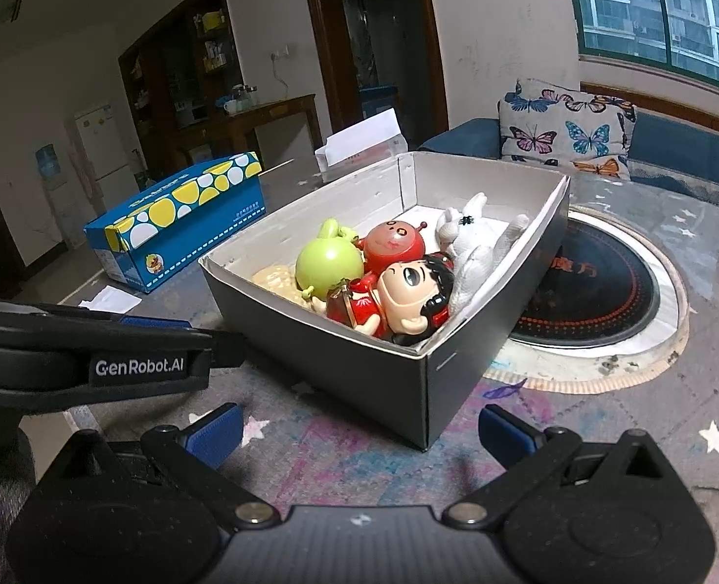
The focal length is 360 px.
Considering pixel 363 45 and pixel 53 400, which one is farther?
pixel 363 45

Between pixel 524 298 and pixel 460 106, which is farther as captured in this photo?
pixel 460 106

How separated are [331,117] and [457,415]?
2.640 metres

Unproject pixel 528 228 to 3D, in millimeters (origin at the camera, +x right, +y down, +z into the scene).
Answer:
(108, -42, 214)

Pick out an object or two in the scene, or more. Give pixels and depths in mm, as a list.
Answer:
- white plush rabbit (478, 235): 255 mm
- cream toy (275, 279): 265 mm
- red round toy (395, 247): 272 mm
- round inset hob (600, 293): 265 mm
- green round toy (329, 266): 249 mm

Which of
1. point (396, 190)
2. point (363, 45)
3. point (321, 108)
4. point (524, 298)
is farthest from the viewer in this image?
point (363, 45)

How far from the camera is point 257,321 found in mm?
216

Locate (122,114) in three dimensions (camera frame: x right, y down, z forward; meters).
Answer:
(-2.918, -2.274, 3.409)

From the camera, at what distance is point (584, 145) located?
4.184 feet

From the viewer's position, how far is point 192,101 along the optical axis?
3477mm

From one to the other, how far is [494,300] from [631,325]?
15.6cm

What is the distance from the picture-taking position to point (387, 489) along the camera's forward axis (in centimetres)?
16.2

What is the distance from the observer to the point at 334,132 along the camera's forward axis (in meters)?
2.514

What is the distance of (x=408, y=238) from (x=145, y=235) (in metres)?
0.290

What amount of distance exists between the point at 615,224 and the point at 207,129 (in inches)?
93.92

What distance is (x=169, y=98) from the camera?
345.0cm

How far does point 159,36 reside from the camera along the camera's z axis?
9.392 feet

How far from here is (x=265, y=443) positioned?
19.6cm
